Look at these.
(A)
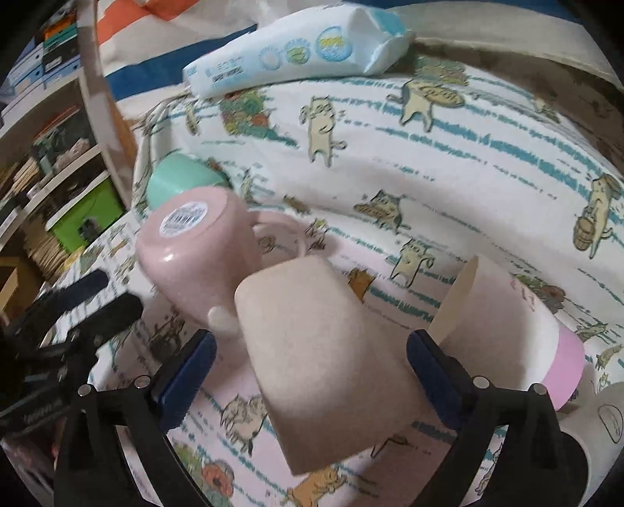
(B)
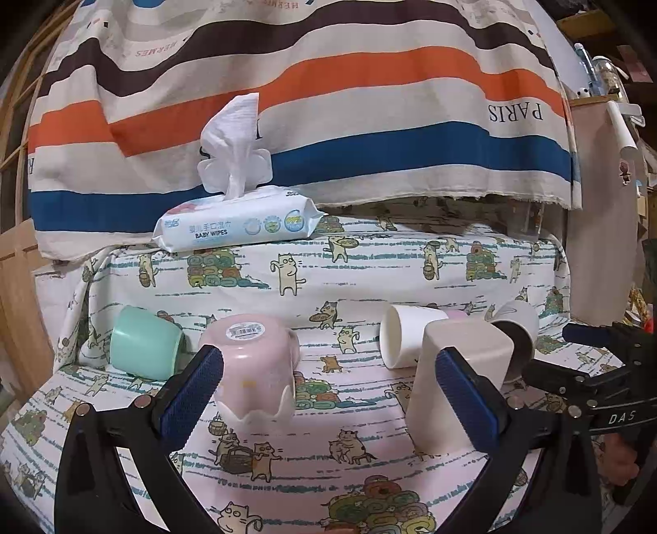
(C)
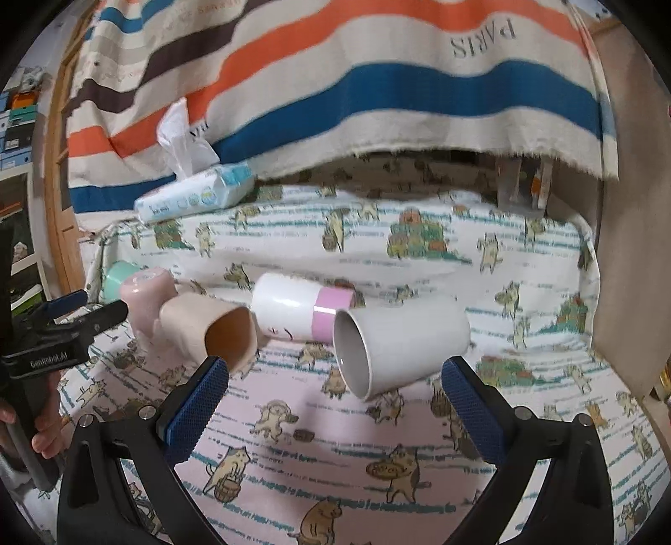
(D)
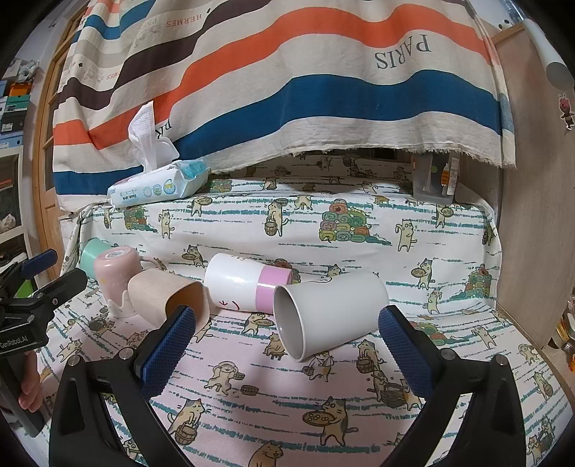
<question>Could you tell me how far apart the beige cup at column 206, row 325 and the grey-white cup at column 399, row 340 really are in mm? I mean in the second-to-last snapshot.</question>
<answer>About 168 mm</answer>
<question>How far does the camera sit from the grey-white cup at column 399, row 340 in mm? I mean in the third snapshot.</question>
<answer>About 184 mm</answer>
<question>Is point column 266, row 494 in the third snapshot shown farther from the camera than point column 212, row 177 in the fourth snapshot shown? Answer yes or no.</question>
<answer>No</answer>
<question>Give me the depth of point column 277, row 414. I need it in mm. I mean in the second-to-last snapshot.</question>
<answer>About 197 mm</answer>
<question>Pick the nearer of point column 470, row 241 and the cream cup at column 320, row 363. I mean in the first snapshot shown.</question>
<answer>The cream cup at column 320, row 363</answer>
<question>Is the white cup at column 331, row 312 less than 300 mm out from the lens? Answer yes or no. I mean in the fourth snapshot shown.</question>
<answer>Yes</answer>
